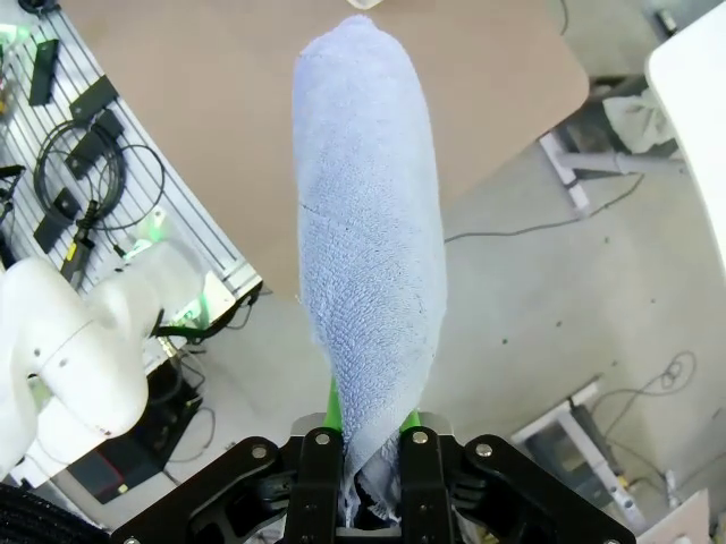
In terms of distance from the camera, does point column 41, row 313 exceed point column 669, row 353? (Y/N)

N

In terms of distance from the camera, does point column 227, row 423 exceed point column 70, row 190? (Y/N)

Y

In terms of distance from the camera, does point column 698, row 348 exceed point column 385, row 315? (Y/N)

Y

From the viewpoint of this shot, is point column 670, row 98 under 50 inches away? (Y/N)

Y

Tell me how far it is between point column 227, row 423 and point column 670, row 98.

76 inches

